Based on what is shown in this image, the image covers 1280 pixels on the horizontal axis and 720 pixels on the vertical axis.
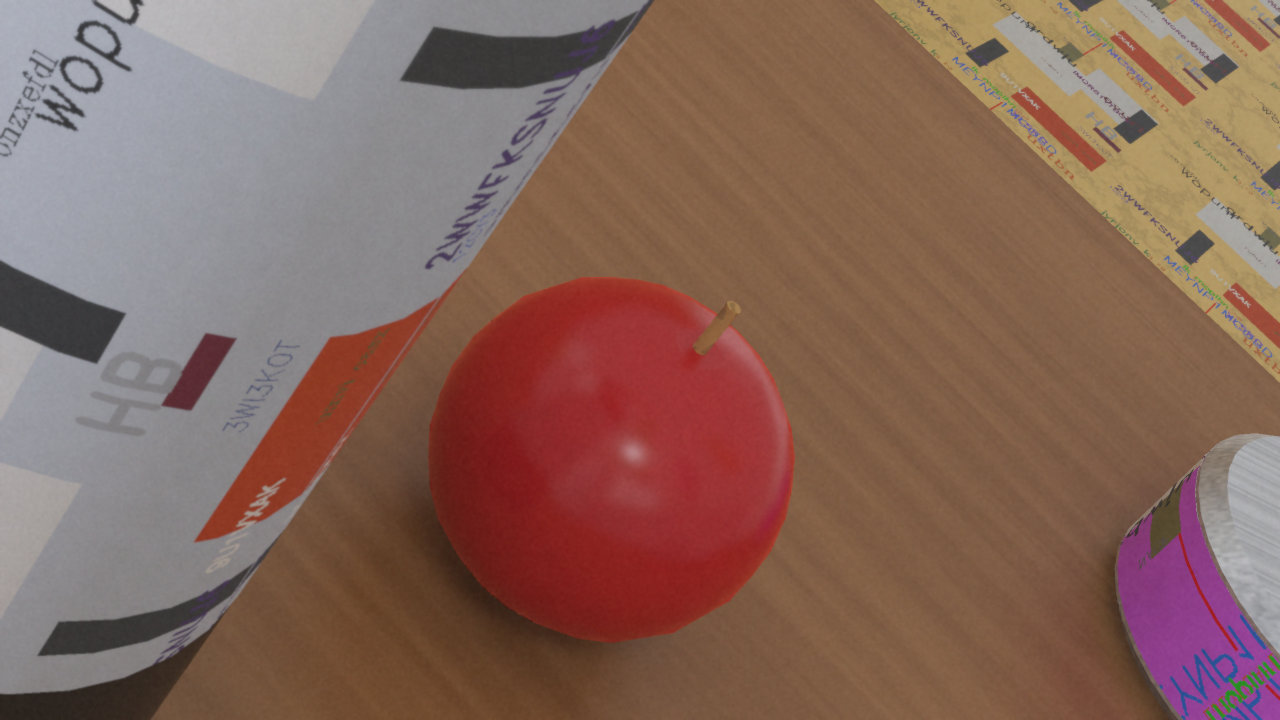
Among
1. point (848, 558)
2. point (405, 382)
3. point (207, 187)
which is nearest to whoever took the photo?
point (207, 187)

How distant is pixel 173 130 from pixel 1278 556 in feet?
1.00

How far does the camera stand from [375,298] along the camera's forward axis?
24.1 cm

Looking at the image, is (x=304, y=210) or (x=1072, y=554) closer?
(x=304, y=210)

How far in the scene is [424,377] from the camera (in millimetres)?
413

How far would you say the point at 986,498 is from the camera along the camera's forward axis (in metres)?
0.48

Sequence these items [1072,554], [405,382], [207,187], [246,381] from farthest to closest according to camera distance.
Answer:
1. [1072,554]
2. [405,382]
3. [246,381]
4. [207,187]

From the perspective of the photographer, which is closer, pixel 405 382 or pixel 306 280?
pixel 306 280

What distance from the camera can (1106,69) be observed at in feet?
8.58

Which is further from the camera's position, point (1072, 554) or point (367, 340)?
point (1072, 554)

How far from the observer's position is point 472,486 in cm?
35.9

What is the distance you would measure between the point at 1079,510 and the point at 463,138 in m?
0.30

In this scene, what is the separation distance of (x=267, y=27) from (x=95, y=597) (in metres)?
0.09

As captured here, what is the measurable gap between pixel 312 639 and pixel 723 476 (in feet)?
0.22

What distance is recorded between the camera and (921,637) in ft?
1.44

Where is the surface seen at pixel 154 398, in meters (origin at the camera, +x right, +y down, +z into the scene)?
(-0.050, 0.004, 0.238)

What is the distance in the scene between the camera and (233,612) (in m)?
0.35

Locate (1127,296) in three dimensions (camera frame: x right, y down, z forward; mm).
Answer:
(121, -16, 576)

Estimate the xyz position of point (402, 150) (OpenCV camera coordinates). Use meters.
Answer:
(-0.023, -0.020, 0.222)

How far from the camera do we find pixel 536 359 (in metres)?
0.36

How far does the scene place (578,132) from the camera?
19.43 inches

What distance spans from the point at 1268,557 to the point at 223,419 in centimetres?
27.1
